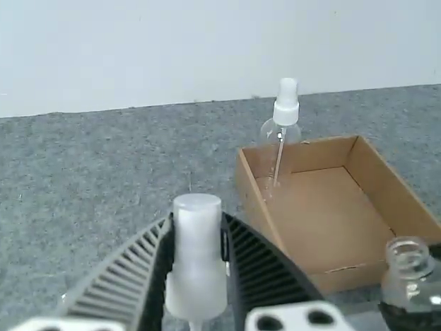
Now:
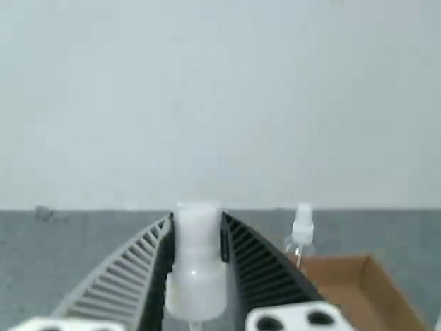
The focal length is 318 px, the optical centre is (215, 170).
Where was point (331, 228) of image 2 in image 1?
[316, 110]
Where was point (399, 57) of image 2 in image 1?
out of view
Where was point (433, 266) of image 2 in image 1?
[424, 141]
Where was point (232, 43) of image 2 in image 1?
out of view
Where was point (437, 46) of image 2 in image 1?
out of view
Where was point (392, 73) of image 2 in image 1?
out of view
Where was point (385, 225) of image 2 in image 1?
[374, 103]
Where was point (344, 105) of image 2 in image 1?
out of view
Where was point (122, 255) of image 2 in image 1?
on the gripper
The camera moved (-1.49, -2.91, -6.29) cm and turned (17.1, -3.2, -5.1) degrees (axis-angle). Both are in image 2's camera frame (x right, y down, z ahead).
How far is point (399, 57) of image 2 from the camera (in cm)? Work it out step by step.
Match in image 1: out of view, so can't triangulate
Depth: about 53.7 cm
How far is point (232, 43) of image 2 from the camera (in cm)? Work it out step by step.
Match in image 1: out of view, so can't triangulate
Depth: about 52.7 cm
